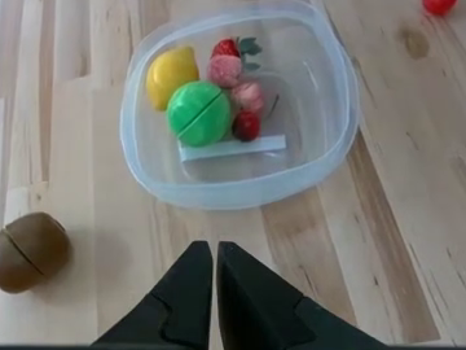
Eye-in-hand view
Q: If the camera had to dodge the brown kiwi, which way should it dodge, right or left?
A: right
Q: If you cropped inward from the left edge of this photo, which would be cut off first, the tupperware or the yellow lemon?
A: the yellow lemon
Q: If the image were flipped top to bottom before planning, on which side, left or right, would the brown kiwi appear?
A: left
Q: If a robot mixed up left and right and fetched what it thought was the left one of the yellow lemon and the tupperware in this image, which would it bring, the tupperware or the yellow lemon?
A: the tupperware
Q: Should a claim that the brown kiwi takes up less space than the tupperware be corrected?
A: no
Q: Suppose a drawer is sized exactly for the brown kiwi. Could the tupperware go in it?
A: no
